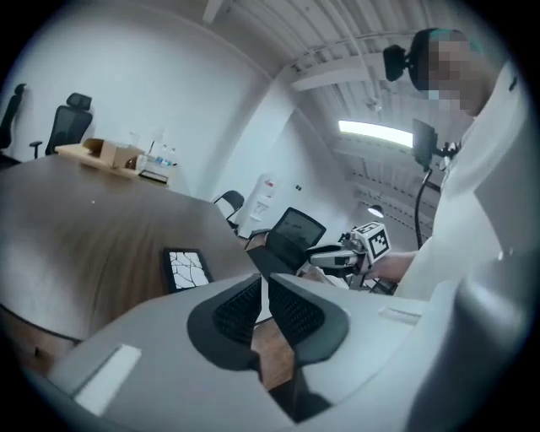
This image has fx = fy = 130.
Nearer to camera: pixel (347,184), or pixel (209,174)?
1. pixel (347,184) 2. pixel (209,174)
2
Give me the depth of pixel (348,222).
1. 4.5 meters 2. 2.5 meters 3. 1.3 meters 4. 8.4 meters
1
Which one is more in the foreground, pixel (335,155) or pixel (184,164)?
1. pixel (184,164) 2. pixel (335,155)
1
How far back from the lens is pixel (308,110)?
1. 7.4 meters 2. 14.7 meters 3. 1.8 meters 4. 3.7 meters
3
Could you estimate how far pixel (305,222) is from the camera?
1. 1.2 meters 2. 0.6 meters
1
